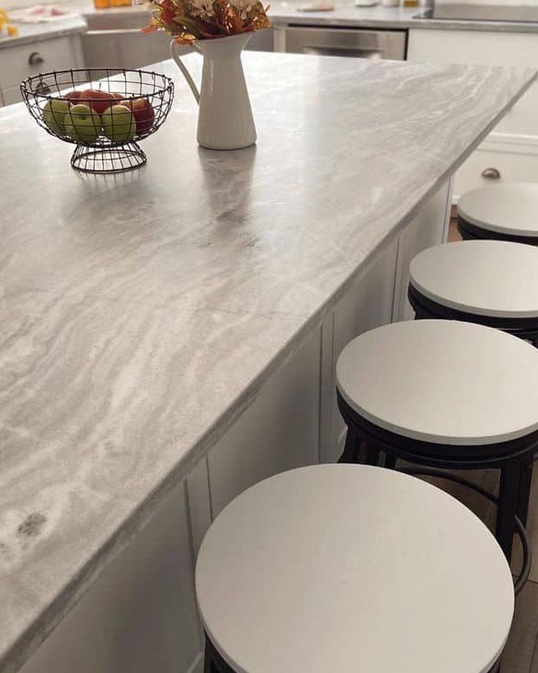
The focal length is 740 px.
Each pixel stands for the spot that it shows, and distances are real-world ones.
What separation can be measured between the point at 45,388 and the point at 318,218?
25.3 inches

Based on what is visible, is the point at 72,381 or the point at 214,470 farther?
the point at 214,470

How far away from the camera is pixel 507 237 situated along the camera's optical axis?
6.62 feet

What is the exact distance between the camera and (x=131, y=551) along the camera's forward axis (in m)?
1.06

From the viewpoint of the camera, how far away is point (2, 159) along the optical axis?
1.69m

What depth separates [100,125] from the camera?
4.85 feet

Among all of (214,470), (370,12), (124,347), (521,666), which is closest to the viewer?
(124,347)

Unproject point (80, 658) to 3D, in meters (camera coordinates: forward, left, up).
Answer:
(1.00, 0.26, -0.44)

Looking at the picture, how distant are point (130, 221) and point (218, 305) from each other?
385 mm

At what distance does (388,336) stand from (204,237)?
1.37ft

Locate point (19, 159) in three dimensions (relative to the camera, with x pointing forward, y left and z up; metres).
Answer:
(1.69, 0.56, 0.40)

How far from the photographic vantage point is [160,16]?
1.53 metres

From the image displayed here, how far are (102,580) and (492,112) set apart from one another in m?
1.55

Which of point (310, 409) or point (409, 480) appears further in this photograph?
point (310, 409)

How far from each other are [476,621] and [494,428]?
0.40 m

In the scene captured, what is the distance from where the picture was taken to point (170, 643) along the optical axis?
1.24 metres

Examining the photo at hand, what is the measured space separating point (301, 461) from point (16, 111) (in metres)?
1.28

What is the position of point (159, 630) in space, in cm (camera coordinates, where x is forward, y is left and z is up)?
(120, 18, -48)

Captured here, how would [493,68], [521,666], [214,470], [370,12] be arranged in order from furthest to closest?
1. [370,12]
2. [493,68]
3. [521,666]
4. [214,470]

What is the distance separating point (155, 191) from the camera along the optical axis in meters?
1.49

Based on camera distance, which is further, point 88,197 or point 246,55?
point 246,55

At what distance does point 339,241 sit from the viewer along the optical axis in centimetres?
124

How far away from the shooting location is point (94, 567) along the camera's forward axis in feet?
2.10
